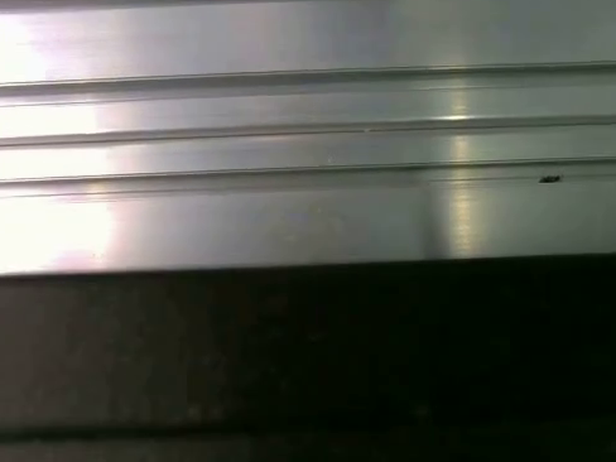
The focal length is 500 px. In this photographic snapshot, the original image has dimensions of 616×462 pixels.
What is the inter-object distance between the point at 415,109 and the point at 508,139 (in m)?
0.04

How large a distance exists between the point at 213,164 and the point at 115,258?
58mm

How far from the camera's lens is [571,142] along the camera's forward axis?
0.22 m

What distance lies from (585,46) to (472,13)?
1.94 inches

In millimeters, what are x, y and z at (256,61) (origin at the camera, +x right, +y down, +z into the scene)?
(-21, -70, 205)

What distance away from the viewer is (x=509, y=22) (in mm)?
210

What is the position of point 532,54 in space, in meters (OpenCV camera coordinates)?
(0.093, -0.073, 0.211)

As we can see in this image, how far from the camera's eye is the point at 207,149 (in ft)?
0.69

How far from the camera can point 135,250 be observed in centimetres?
21.0

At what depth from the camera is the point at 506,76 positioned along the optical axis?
0.698 feet

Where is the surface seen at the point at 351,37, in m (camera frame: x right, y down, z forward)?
(0.018, -0.080, 0.207)

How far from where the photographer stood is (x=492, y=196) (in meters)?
0.22

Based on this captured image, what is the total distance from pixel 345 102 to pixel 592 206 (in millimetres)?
115

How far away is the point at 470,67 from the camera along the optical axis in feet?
0.69

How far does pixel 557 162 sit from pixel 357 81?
0.09 m

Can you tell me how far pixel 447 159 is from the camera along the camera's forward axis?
0.21m

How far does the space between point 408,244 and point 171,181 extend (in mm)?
104

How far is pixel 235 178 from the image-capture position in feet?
0.70
